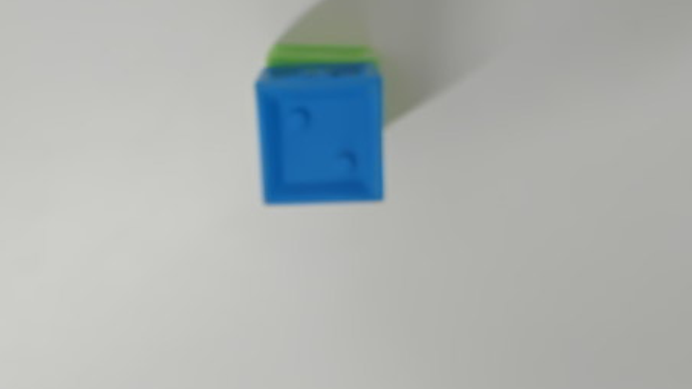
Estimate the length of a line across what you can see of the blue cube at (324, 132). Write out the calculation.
Real span ≈ 5.1 cm
Endpoints: (261, 135), (382, 130)
Span in pixels = √((382 − 261)² + (135 − 130)²) = 121 px
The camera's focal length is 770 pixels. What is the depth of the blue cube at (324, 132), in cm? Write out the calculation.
Distance from the camera = focal length × real span / span in pixels = 770 × 5.1 / 121 = 32.5 cm
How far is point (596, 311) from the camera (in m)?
0.465
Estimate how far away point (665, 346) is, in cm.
47.0
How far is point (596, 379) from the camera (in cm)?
47.7
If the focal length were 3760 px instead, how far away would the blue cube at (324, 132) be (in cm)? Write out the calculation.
Distance from the camera = focal length × real span / span in pixels = 3760 × 5.1 / 121 = 158.5 cm
